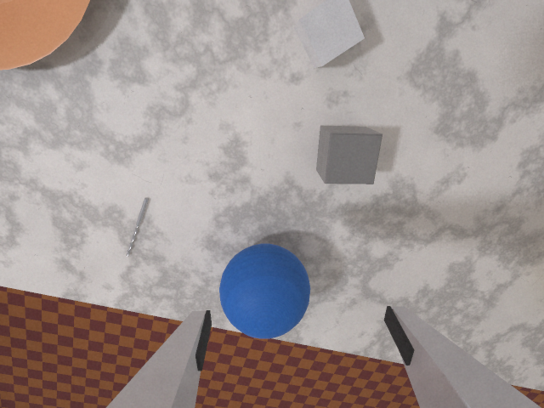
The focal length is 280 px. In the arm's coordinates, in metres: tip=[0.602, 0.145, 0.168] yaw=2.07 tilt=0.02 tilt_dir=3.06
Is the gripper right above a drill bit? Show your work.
Drill bit: at (138, 224)
Going straight down, the gripper lands at: (280, 202)
Offset right in the image ≈ -0.110 m
Offset up in the image ≈ -0.015 m
Image right, in the arm's axes = (cos(yaw), sin(yaw)) = (cos(2.07), sin(2.07)) = (-0.479, 0.878)
Image up, in the arm's axes = (-sin(yaw), cos(yaw)) = (-0.878, -0.479)
Move = offset right × image right + offset up × image up = -0.110 × (-0.479, 0.878) + (-0.015) × (-0.878, -0.479) = (0.066, -0.089) m
New position = tip + move = (0.602, 0.145) + (0.066, -0.089) = (0.668, 0.056) m
Length of the move = √(0.066² + (-0.089)²) = 0.111 m
Lined up (within 0.02 m)? 0.111 ≥ 0.02, so no
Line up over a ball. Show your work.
Ball: at (264, 291)
Going straight down, the gripper lands at: (280, 202)
Offset right in the image ≈ -0.013 m
Offset up in the image ≈ -0.035 m
Image right, in the arm's axes = (cos(yaw), sin(yaw)) = (cos(2.07), sin(2.07)) = (-0.479, 0.878)
Image up, in the arm's axes = (-sin(yaw), cos(yaw)) = (-0.878, -0.479)
Move = offset right × image right + offset up × image up = -0.013 × (-0.479, 0.878) + (-0.035) × (-0.878, -0.479) = (0.037, 0.005) m
New position = tip + move = (0.602, 0.145) + (0.037, 0.005) = (0.639, 0.150) m
Length of the move = √(0.037² + 0.005²) = 0.037 m
Lined up before moving (within 0.02 m)? 0.037 ≥ 0.02, so no
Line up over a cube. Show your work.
Cube: at (348, 155)
Going straight down, the gripper lands at: (280, 202)
Offset right in the image ≈ 0.039 m
Offset up in the image ≈ 0.045 m
Image right, in the arm's axes = (cos(yaw), sin(yaw)) = (cos(2.07), sin(2.07)) = (-0.479, 0.878)
Image up, in the arm's axes = (-sin(yaw), cos(yaw)) = (-0.878, -0.479)
Move = offset right × image right + offset up × image up = 0.039 × (-0.479, 0.878) + 0.045 × (-0.878, -0.479) = (-0.058, 0.013) m
New position = tip + move = (0.602, 0.145) + (-0.058, 0.013) = (0.544, 0.158) m
Length of the move = √((-0.058)² + 0.013²) = 0.059 m
Lined up before moving (within 0.02 m)? 0.059 ≥ 0.02, so no
